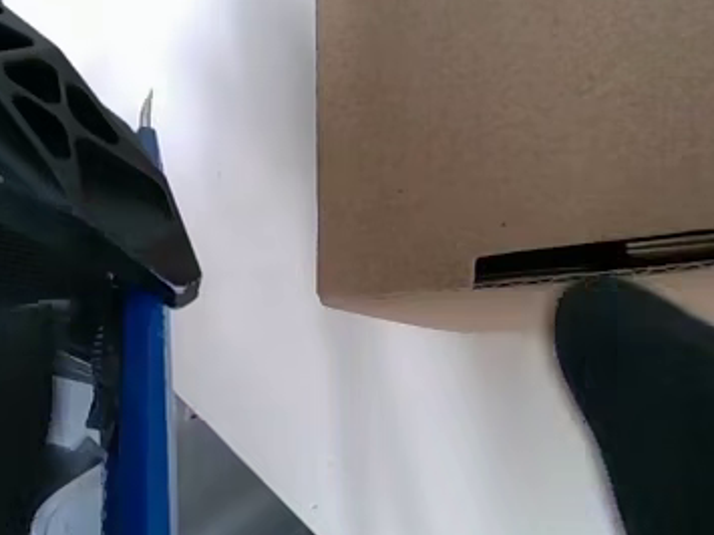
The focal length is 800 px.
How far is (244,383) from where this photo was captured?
220mm

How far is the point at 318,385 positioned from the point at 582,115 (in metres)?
0.115

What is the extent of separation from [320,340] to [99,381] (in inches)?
4.23

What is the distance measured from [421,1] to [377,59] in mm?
12

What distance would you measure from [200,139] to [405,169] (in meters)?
0.131

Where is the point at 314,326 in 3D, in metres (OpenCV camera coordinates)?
(-0.012, 0.015, 0.211)

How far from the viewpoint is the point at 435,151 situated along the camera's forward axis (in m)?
0.125

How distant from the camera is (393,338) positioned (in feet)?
0.650

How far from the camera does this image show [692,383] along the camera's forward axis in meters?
0.082

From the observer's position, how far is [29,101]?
10.3 centimetres

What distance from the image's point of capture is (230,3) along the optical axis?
245 mm

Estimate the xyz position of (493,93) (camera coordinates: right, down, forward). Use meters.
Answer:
(0.020, -0.027, 0.121)

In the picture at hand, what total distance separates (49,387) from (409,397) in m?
0.120

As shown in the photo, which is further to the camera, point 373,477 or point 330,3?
point 373,477

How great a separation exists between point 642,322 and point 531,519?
95 mm

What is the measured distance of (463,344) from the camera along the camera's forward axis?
0.188 m

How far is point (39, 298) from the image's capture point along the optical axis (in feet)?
0.398

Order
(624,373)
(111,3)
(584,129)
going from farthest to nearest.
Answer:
1. (111,3)
2. (584,129)
3. (624,373)

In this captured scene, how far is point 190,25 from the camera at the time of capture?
0.832ft

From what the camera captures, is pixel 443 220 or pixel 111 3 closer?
pixel 443 220

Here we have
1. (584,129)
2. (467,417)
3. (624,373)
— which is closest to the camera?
(624,373)

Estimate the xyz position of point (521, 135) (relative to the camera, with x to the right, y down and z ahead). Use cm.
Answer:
(2.4, -2.0, 11.8)

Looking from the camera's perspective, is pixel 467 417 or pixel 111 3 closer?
pixel 467 417
